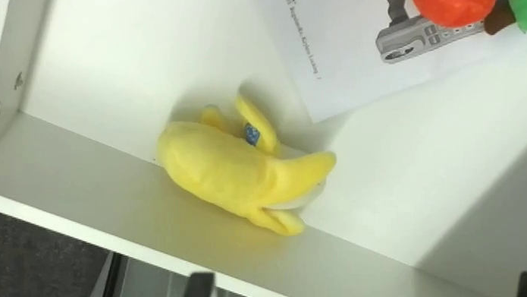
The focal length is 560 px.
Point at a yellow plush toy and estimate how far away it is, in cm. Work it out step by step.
Position in the image: (230, 169)
Endpoints: (177, 121), (302, 196)
Size in the image = √((302 - 177)² + (196 - 121)²) = 146 px
True size ≈ 10.2 cm
Distance from the camera = focal length × true size / size in the image = 560 × 10.2 / 146 = 39.1 cm
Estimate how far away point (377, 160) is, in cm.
43.2
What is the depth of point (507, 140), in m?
0.416
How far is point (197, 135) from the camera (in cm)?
38.3
